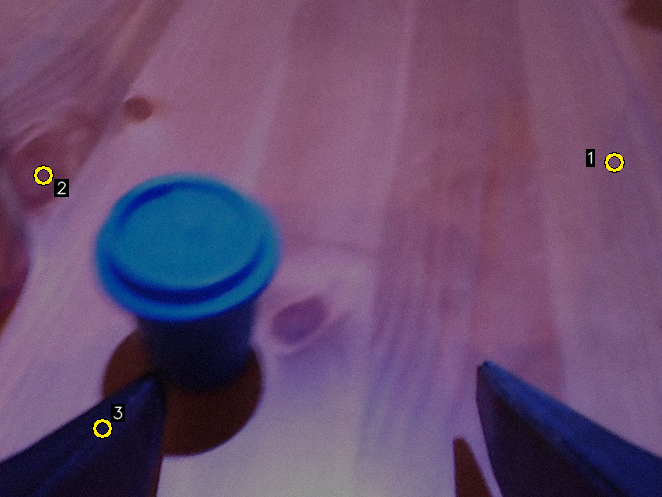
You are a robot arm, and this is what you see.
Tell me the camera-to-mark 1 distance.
~217 mm

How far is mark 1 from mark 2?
~182 mm

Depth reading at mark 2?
~188 mm

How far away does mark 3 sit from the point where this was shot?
~100 mm

